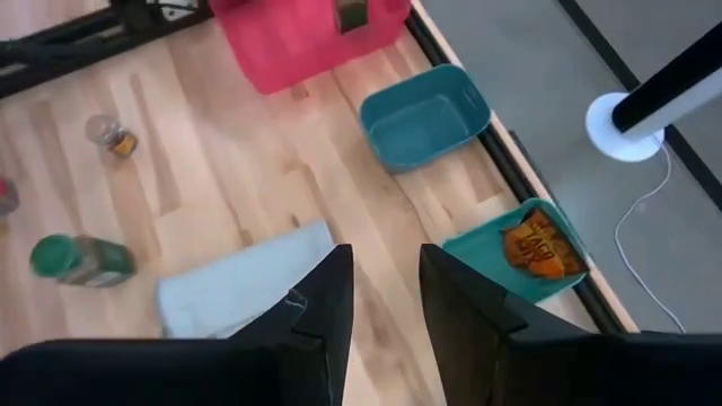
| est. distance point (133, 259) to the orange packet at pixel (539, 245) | 49 centimeters |
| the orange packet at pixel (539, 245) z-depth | 39 centimeters |
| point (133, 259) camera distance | 47 centimeters |
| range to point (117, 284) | 46 centimeters |
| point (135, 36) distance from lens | 55 centimeters |
